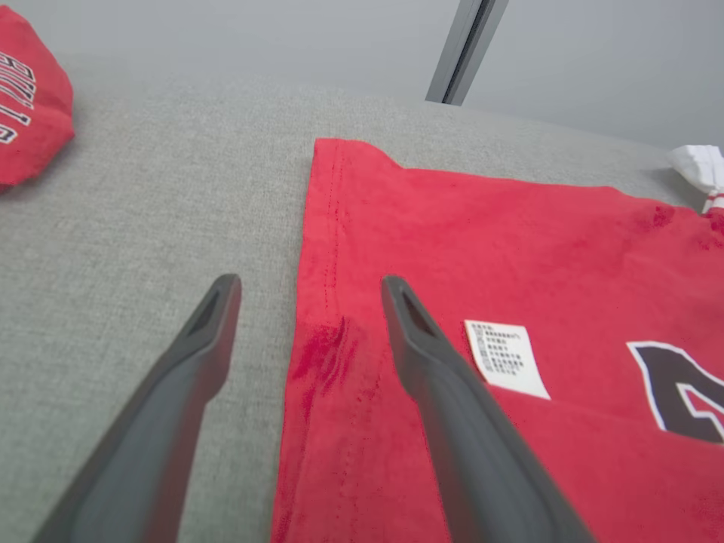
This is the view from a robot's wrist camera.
<question>At what distance from the camera does the surface at [617, 385] appear? Measure in millimeters. Answer in JSON.</question>
<answer>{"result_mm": 162}</answer>
<question>Find the distance between the surface at [367, 169] and the camera. Measure in millimeters. Answer in JSON.</question>
<answer>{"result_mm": 216}</answer>
<question>camera distance: the surface at [590, 202] less than the surface at [299, 350]? Answer in JSON.</question>
<answer>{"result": false}</answer>
